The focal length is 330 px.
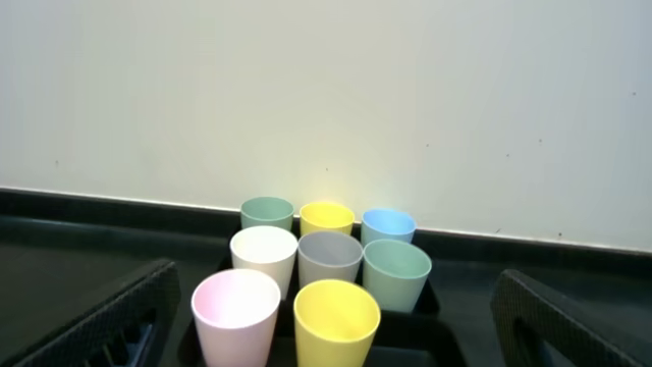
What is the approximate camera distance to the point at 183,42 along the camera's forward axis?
0.45m

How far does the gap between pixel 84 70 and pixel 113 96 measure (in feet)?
0.17

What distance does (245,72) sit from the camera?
1.509 ft

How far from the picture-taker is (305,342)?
0.28 meters

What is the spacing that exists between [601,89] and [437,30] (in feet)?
0.80

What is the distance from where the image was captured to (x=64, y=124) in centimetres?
49.6

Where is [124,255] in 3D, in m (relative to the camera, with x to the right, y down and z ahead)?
(-0.282, 0.103, 0.476)

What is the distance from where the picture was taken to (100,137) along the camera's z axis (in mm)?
500

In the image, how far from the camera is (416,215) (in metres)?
0.52

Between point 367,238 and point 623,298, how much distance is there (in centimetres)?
40.9

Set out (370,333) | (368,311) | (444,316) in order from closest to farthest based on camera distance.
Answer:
(370,333) < (368,311) < (444,316)

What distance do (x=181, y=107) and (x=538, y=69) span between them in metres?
0.50

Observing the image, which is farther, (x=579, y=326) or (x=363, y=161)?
(x=363, y=161)

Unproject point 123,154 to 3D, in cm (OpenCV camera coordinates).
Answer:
(-30.1, -4.6, 50.8)

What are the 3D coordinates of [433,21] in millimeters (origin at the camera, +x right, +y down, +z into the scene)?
(151, -213, 431)

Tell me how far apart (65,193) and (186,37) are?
1.076 ft

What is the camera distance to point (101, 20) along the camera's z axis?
446mm

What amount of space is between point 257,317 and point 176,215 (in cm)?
27.2

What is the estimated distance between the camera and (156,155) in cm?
50.6

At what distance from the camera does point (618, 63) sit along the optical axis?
0.44 metres

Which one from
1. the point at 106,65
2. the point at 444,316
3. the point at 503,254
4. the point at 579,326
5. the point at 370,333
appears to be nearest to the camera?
the point at 579,326

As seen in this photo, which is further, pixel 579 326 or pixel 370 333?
pixel 370 333

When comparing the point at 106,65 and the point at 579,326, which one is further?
the point at 106,65
